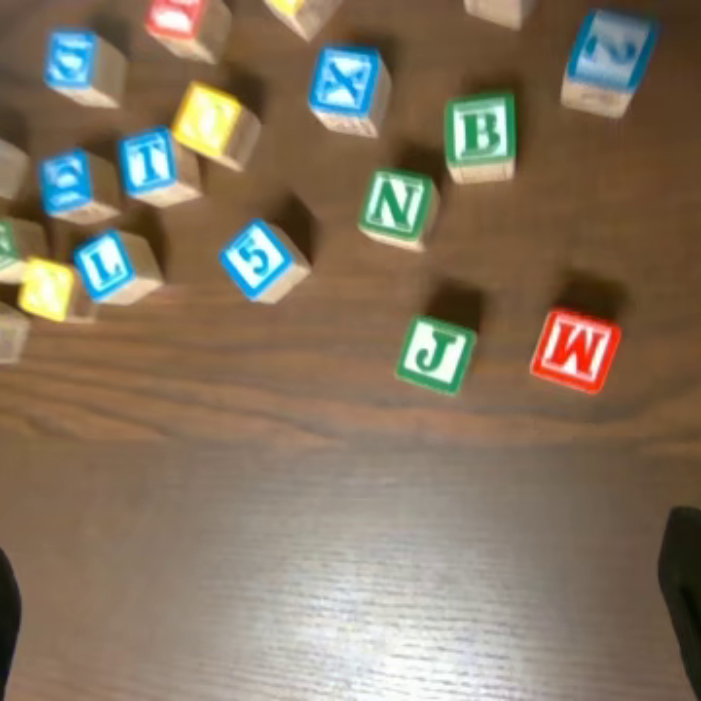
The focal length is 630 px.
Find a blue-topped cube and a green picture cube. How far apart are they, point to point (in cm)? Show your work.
Blue-topped cube: at (265, 263), depth ≈ 31.3 cm
Green picture cube: at (437, 349), depth ≈ 28.8 cm
Offset across the image ≈ 9.0 cm
Depth offset = 31.3 − 28.8 = 2.5 cm
Total distance = √(offset across the image² + depth offset²) = √(9.0² + 2.5²) = 9.3 cm
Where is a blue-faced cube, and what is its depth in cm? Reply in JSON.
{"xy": [351, 88], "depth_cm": 29.9}
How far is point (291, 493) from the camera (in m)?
0.342
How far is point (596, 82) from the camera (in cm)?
26.8
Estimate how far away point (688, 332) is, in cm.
28.5
